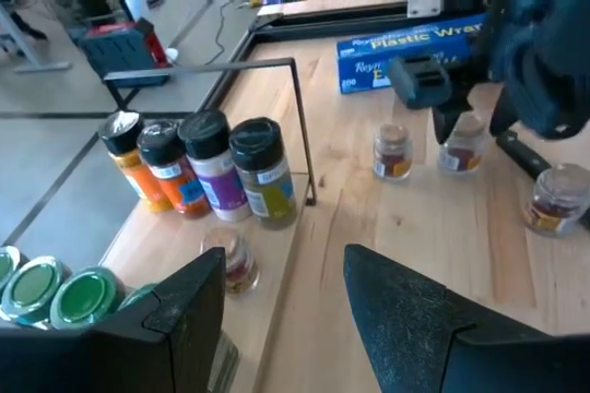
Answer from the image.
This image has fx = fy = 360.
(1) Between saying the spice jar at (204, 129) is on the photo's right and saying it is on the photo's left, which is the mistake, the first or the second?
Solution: the first
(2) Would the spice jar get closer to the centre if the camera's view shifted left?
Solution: yes
